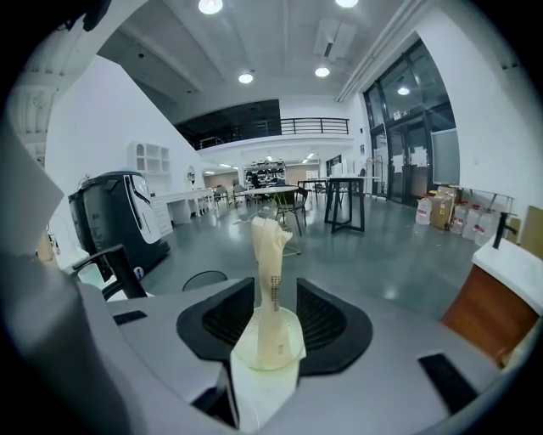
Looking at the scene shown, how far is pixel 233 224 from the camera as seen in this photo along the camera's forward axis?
2425 millimetres

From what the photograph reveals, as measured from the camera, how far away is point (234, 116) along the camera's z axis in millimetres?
5761

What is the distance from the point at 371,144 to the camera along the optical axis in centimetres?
401.8

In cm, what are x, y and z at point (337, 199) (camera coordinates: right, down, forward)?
(80.8, -21.3, 155.2)

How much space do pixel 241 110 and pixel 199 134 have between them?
273.7cm

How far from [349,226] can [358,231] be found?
15.3cm

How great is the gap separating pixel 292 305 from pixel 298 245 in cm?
79.9

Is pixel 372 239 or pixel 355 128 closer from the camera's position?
pixel 372 239

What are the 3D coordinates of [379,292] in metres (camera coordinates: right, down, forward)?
(0.717, 0.527, 0.648)

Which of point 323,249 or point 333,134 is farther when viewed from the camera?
point 333,134

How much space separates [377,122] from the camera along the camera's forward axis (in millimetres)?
3420

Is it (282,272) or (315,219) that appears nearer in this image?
(282,272)

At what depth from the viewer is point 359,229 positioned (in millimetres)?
1594

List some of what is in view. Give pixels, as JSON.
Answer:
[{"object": "cup", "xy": [263, 375]}]

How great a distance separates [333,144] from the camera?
5121 millimetres

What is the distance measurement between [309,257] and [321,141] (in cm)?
571.0

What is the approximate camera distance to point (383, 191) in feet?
12.686

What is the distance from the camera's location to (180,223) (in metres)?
2.738
